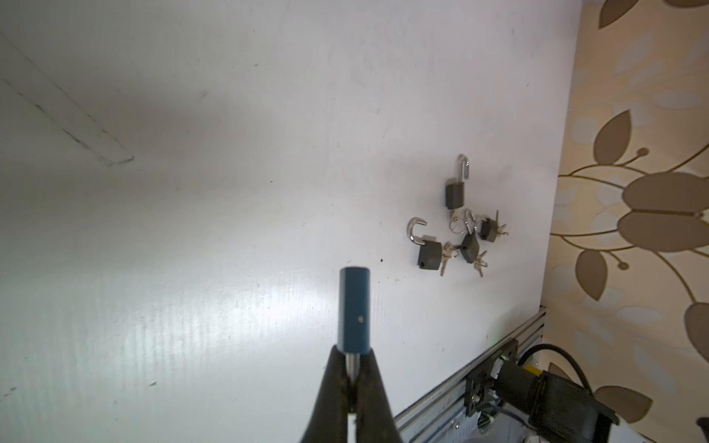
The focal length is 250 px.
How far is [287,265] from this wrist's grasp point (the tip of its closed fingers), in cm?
11.0

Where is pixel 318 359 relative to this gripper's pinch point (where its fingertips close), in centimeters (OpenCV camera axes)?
(-3.1, 6.3, 12.4)

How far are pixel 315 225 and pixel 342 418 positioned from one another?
0.483 ft

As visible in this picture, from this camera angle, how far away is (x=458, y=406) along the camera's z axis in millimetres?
394

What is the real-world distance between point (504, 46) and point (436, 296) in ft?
1.14

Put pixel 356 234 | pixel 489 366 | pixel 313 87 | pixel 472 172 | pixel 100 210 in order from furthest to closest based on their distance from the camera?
pixel 489 366, pixel 472 172, pixel 356 234, pixel 313 87, pixel 100 210

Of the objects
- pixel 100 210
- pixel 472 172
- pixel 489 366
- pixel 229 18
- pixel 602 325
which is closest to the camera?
pixel 100 210

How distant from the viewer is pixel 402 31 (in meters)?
0.23

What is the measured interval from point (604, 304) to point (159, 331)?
2.728ft

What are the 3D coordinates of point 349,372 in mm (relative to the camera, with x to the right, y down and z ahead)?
(-1, 44, 78)

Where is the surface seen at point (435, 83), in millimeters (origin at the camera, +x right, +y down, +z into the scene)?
(90, -142, 272)

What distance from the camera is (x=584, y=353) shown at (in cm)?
60.5

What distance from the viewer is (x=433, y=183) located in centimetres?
29.1

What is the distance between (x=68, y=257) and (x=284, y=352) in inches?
5.48

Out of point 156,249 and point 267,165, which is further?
point 267,165

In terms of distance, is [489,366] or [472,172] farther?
[489,366]

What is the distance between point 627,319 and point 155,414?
83.7 cm

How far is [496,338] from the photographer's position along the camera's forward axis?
465mm

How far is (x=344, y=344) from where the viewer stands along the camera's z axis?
77 millimetres

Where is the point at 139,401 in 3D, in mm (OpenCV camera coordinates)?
(-125, 98, 143)

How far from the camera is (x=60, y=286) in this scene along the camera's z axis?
4.70 inches

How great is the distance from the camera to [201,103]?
0.14 metres

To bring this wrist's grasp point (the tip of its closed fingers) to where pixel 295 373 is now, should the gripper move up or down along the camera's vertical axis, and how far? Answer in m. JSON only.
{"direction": "down", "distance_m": 0.067}

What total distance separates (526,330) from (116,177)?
728 millimetres

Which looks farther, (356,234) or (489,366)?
(489,366)

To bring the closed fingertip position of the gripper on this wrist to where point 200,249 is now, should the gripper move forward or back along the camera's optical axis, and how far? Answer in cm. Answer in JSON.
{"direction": "forward", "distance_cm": 5.9}

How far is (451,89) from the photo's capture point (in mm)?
292
